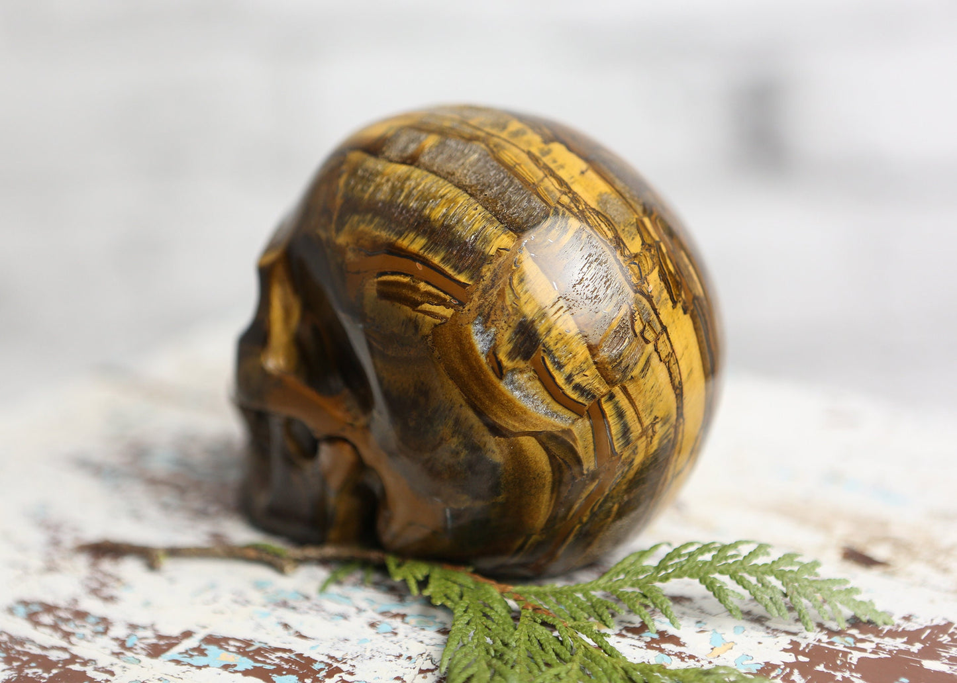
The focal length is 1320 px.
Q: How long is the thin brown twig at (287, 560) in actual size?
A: approximately 74 mm
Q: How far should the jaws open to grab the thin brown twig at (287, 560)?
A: approximately 4 mm
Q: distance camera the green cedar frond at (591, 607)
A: approximately 182 mm
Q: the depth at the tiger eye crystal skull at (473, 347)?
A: approximately 177 mm
